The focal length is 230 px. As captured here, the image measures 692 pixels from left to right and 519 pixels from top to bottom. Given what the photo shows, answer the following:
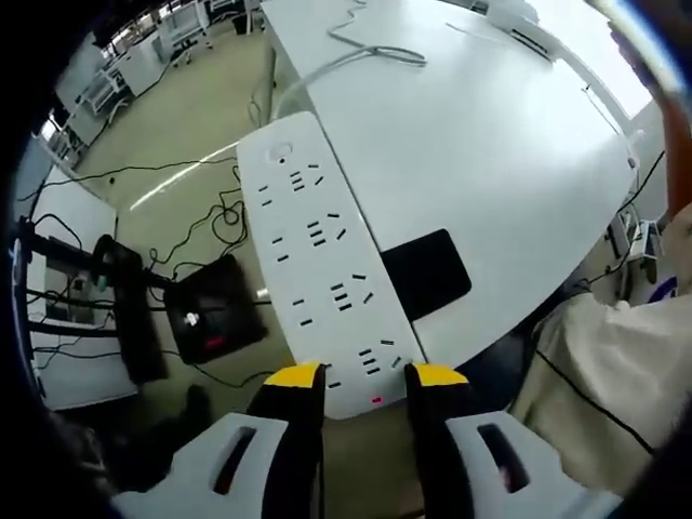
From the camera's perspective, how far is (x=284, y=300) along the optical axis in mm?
130

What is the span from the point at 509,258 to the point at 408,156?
0.403ft

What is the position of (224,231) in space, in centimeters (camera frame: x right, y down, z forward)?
(-62.9, -12.2, 88.9)

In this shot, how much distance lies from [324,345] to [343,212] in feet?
0.271

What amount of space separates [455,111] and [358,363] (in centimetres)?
26.3

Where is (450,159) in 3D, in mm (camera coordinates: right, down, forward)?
(79, -90, 180)

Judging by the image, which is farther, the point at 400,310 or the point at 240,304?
the point at 240,304

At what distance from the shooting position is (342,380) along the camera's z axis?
0.120 m

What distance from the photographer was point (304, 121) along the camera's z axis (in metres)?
0.159

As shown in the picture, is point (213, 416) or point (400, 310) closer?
point (400, 310)

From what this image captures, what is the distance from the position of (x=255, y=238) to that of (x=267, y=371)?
2.812 ft

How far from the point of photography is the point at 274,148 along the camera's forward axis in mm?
153

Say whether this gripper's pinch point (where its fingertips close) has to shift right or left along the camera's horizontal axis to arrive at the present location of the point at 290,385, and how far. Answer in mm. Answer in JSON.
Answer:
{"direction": "left", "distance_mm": 28}

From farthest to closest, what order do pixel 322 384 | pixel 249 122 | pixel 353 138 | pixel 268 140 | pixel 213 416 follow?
pixel 249 122 → pixel 213 416 → pixel 353 138 → pixel 268 140 → pixel 322 384

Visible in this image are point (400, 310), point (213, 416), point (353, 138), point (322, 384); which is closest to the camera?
point (322, 384)

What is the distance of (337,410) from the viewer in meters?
0.116

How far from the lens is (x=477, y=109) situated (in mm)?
208

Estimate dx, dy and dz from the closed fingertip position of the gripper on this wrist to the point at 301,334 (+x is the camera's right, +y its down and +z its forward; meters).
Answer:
(-0.034, -0.005, 0.002)

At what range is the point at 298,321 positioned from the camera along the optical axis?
0.419 feet

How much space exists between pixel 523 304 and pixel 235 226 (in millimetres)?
1045

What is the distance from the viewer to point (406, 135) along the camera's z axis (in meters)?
0.182

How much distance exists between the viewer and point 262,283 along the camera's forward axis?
859 millimetres

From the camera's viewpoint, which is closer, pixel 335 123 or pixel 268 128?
pixel 268 128

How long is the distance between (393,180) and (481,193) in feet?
0.269

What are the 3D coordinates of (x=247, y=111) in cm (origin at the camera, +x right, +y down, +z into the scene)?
(-72.6, -92.2, 106.7)

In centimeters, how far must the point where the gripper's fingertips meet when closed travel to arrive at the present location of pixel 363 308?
2.2

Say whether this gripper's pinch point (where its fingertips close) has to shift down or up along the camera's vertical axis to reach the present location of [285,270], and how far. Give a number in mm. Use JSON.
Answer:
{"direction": "up", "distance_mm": 43}
